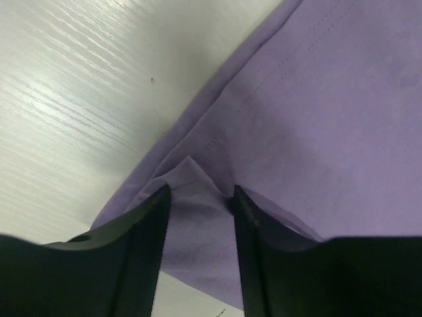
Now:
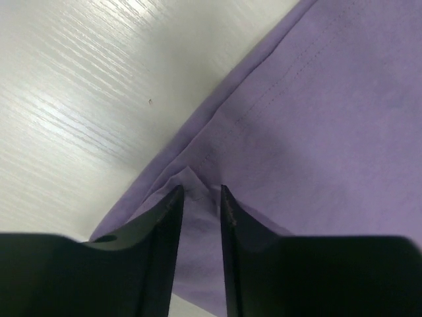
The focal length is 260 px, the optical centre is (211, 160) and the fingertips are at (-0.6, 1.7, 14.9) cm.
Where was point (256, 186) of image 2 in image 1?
[262, 170]
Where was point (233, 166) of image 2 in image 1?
[240, 148]
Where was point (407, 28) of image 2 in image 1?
out of view
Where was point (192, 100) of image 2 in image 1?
[197, 79]
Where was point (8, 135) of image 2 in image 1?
[1, 118]
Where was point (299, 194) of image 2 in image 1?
[305, 178]
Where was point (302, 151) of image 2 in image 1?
[310, 133]
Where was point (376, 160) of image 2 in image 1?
[386, 142]
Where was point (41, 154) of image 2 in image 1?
[37, 138]
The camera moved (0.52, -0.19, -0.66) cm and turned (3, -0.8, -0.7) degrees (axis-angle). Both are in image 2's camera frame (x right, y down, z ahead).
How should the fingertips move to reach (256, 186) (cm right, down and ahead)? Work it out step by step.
Match in image 1: (262, 170)
Lens distortion: small
With the camera's turn undone = (262, 170) rotated by (-3, 0.8, 0.7) degrees = (266, 184)
Parallax in x = 266 - 256 = 10 px
Pixels from centre = 266 - 211 = 55 px
Depth = (focal length * move right - pixels from centre * move ahead) / parallax = (260 * 0.52 - 55 * (-0.66)) / 10 = (135.2 - (-36.3)) / 10 = 171.5 / 10 = 17.1 cm
Right of the camera = (x - centre x) * depth / focal length = (256 - 211) * 17.1 / 260 = 3.0 cm
Down from the camera = (y - centre y) * depth / focal length = (186 - 160) * 17.1 / 260 = 1.7 cm
From the fingertips = (right, down, depth) - fingertips = (3.0, 1.7, 17.1) - (-0.6, 1.7, 14.9) = (3.6, 0.0, 2.2) cm
Would the fingertips close on that exact spot? maybe
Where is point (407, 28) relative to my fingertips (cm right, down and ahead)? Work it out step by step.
Match in image 1: out of view, so can't triangulate
Estimated depth ~ 13.2 cm
Right of the camera ~ 10.1 cm
Down from the camera ~ -6.8 cm
From the fingertips = (right, down, depth) - fingertips = (10.1, -6.8, 13.2) - (-0.6, 1.7, 14.9) = (10.7, -8.5, -1.7) cm
Would the fingertips close on that exact spot? no
